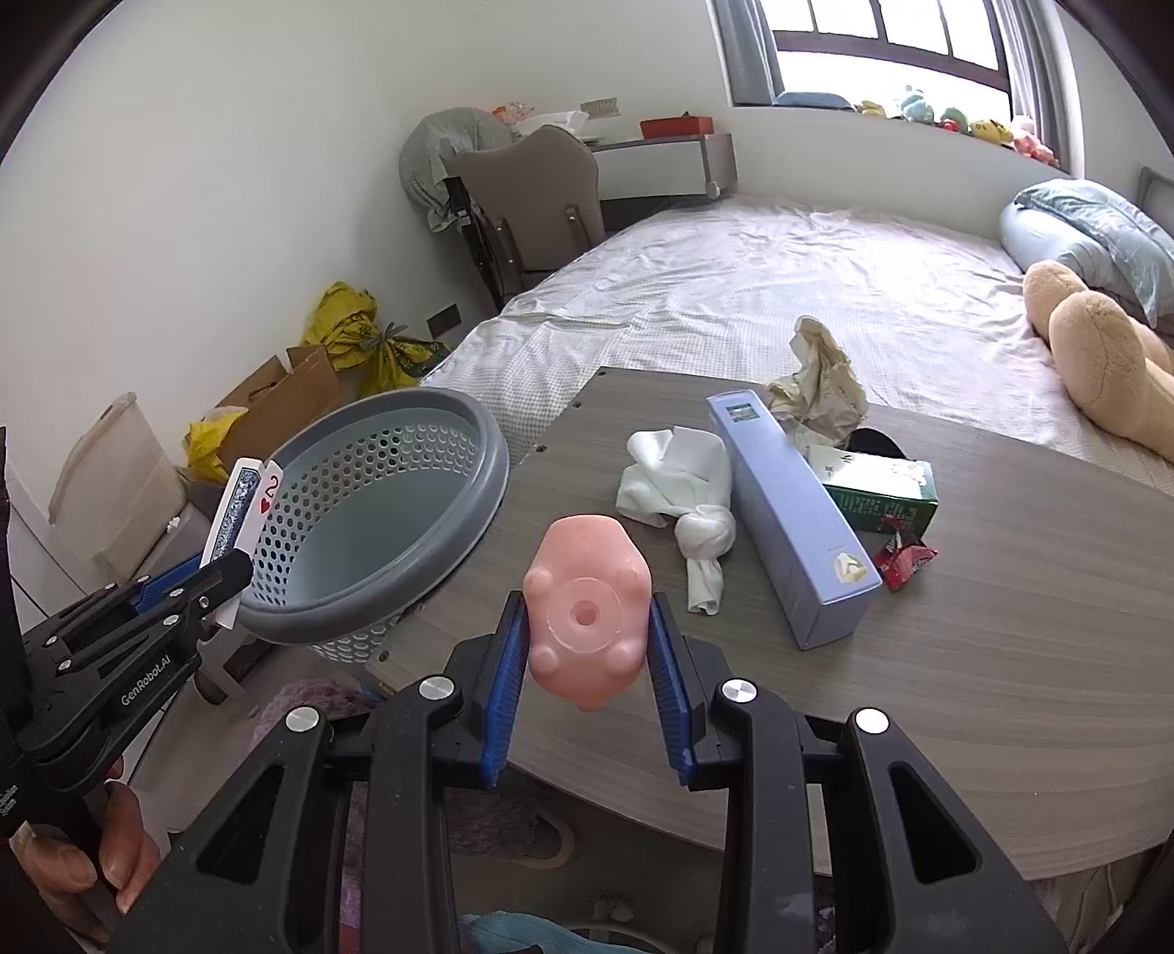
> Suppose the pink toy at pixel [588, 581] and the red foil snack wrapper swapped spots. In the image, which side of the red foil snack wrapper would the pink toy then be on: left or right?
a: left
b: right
b
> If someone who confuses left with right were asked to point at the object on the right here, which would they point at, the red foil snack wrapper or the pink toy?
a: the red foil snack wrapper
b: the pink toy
b
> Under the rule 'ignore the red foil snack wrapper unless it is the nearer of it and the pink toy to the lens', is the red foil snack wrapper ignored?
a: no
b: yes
b
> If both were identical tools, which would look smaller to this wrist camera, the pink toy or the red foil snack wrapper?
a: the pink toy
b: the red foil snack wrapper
b
